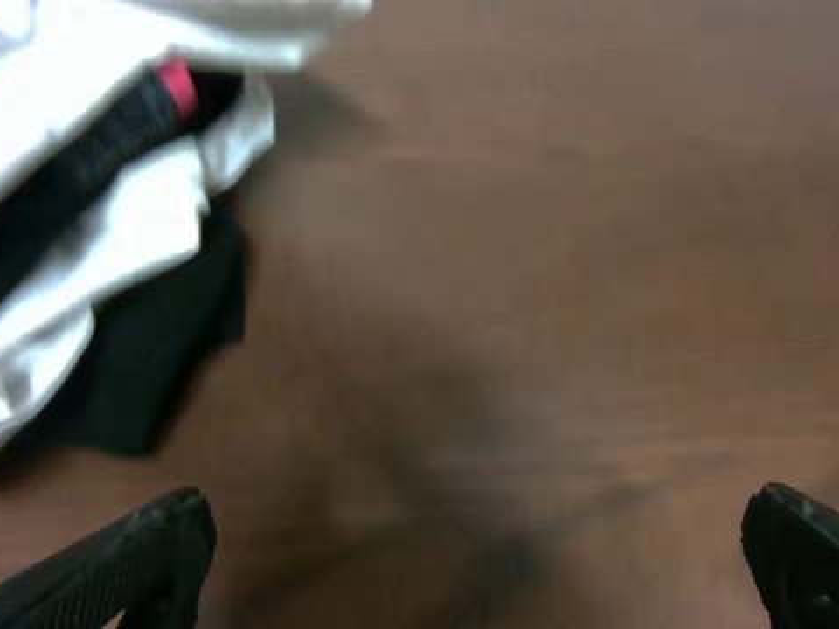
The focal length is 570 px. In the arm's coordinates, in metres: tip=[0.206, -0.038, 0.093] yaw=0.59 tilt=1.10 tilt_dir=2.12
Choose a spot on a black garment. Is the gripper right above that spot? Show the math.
Black garment: at (154, 357)
Where the gripper would land: (446, 617)
Error right in the image ≈ -0.104 m
Error up in the image ≈ 0.072 m
Image right, in the arm's axes = (cos(yaw), sin(yaw)) = (cos(0.59), sin(0.59)) = (0.831, 0.556)
Image up, in the arm's axes = (-sin(yaw), cos(yaw)) = (-0.556, 0.831)
Move = error right × image right + error up × image up = -0.104 × (0.831, 0.556) + 0.072 × (-0.556, 0.831) = (-0.126, 0.002) m
Goal = tip + move = (0.206, -0.038) + (-0.126, 0.002) = (0.080, -0.036) m
Distance to move = √((-0.126)² + 0.002²) = 0.126 m
Lined up (within 0.02 m)? 0.126 ≥ 0.02, so no
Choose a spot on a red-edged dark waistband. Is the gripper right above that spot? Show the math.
Red-edged dark waistband: at (175, 88)
Where the gripper would land: (446, 617)
Error right in the image ≈ -0.090 m
Error up in the image ≈ 0.121 m
Image right, in the arm's axes = (cos(yaw), sin(yaw)) = (cos(0.59), sin(0.59)) = (0.831, 0.556)
Image up, in the arm's axes = (-sin(yaw), cos(yaw)) = (-0.556, 0.831)
Move = error right × image right + error up × image up = -0.090 × (0.831, 0.556) + 0.121 × (-0.556, 0.831) = (-0.142, 0.051) m
Goal = tip + move = (0.206, -0.038) + (-0.142, 0.051) = (0.064, 0.013) m
Distance to move = √((-0.142)² + 0.051²) = 0.151 m
Lined up (within 0.02 m)? 0.151 ≥ 0.02, so no
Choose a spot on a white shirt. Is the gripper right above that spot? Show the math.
White shirt: at (107, 248)
Where the gripper would land: (446, 617)
Error right in the image ≈ -0.107 m
Error up in the image ≈ 0.084 m
Image right, in the arm's axes = (cos(yaw), sin(yaw)) = (cos(0.59), sin(0.59)) = (0.831, 0.556)
Image up, in the arm's axes = (-sin(yaw), cos(yaw)) = (-0.556, 0.831)
Move = error right × image right + error up × image up = -0.107 × (0.831, 0.556) + 0.084 × (-0.556, 0.831) = (-0.136, 0.010) m
Goal = tip + move = (0.206, -0.038) + (-0.136, 0.010) = (0.070, -0.028) m
Distance to move = √((-0.136)² + 0.010²) = 0.136 m
Lined up (within 0.02 m)? 0.136 ≥ 0.02, so no
